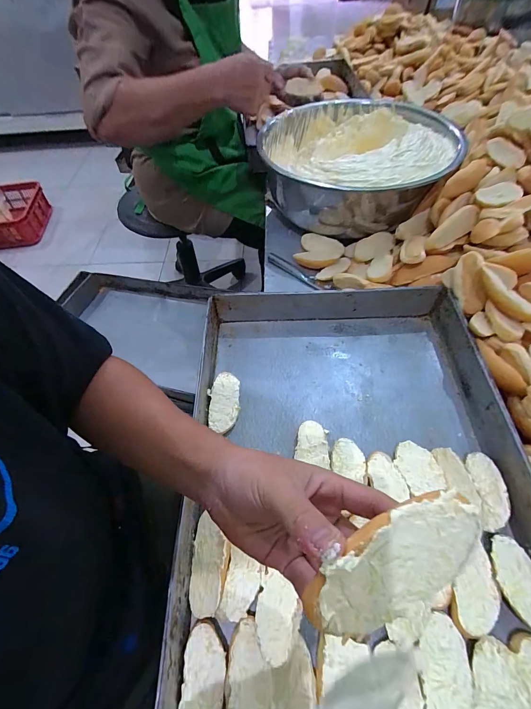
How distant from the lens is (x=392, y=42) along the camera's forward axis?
124.5cm

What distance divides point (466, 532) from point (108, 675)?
353 mm

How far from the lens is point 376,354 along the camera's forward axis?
1.661ft

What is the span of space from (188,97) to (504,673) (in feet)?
2.922

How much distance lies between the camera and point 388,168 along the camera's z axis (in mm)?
584

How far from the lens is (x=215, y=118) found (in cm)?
79.2

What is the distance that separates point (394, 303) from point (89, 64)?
2.186 feet

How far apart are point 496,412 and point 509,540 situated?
0.137m

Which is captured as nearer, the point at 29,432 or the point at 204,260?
the point at 29,432

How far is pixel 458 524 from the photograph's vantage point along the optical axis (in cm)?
15.5

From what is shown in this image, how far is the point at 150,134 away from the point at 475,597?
2.885 ft

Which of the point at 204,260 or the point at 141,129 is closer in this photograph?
the point at 141,129

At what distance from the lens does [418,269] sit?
543 mm

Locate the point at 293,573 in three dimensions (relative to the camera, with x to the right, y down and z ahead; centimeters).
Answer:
(1.8, 14.6, 20.4)

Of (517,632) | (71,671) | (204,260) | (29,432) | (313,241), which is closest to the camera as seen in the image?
(29,432)

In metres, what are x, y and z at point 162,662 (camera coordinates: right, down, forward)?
(-0.086, 0.256, 0.245)

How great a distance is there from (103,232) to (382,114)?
1619 millimetres

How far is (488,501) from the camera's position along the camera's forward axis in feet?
1.173

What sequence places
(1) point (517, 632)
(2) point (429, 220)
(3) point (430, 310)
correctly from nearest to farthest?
(1) point (517, 632), (3) point (430, 310), (2) point (429, 220)

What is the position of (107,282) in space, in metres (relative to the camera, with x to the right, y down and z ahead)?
(-0.547, -0.242, 1.090)

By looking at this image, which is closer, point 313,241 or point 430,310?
point 430,310

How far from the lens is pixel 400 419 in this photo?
1.444 ft

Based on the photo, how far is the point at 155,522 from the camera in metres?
0.341
